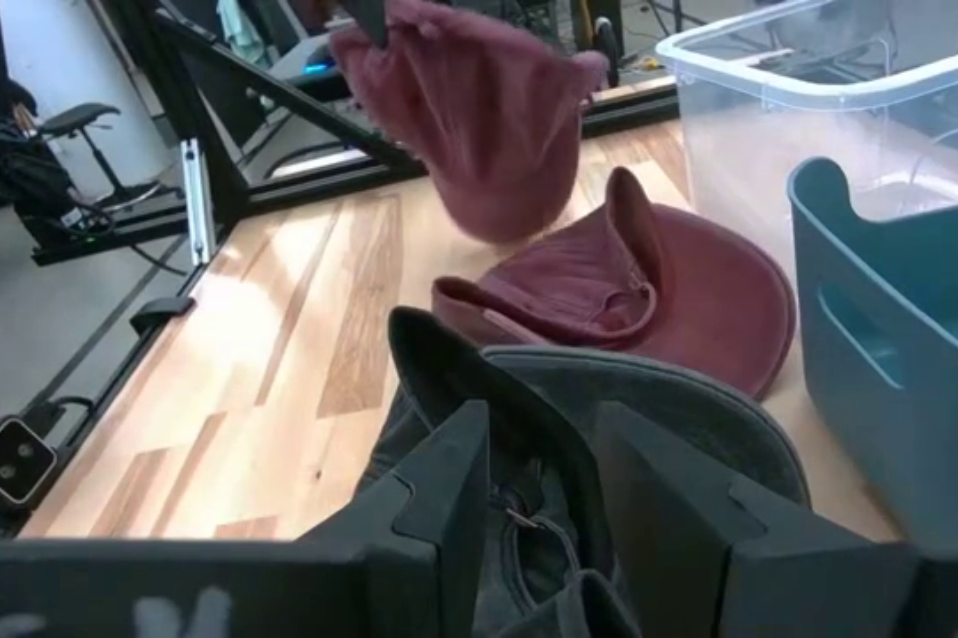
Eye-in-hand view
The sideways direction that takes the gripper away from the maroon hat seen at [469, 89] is right.
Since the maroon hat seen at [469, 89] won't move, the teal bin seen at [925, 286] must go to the left in the image to meet it.
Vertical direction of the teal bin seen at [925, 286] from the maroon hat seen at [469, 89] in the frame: down
